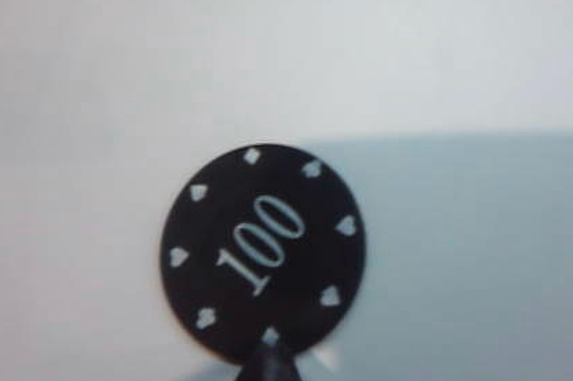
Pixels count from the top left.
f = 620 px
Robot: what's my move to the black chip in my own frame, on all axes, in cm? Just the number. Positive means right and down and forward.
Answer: [-0.4, -0.4, 2.0]
